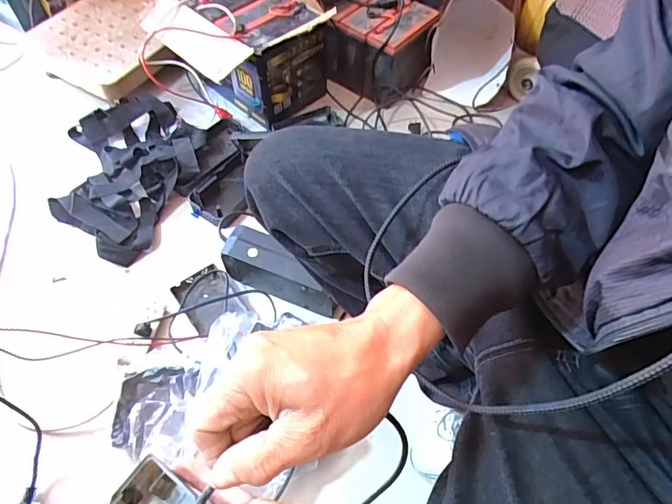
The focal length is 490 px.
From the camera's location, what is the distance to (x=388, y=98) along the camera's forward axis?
1.121 meters

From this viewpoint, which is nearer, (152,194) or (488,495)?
(488,495)

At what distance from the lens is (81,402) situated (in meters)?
0.769

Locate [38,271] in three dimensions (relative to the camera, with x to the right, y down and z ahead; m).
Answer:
(-0.546, 0.037, 0.897)

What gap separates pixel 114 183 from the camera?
3.209 feet

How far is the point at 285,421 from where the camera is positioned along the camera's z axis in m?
0.263

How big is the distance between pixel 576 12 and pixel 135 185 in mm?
868

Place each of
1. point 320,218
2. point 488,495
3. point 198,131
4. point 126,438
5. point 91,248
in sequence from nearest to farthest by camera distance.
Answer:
1. point 488,495
2. point 320,218
3. point 126,438
4. point 91,248
5. point 198,131

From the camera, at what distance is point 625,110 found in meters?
0.283

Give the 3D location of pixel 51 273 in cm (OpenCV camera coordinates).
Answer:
(-52.3, 3.9, 89.7)

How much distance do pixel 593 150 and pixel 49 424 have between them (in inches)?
32.61

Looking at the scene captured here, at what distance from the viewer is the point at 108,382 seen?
77.6 centimetres

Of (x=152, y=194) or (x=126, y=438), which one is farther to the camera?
(x=152, y=194)

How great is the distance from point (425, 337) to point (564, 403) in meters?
0.082

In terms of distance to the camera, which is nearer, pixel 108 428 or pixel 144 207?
pixel 108 428

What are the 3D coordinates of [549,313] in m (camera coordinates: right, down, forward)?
(0.158, 0.046, 0.362)

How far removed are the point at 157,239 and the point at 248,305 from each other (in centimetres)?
25.3

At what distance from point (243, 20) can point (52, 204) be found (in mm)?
517

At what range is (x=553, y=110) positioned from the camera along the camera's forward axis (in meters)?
0.307

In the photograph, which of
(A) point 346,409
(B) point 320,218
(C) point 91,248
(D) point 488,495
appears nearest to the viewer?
(A) point 346,409

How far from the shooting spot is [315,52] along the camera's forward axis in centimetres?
107.2

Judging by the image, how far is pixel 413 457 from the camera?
0.735 meters

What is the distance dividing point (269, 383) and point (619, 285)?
0.186 metres
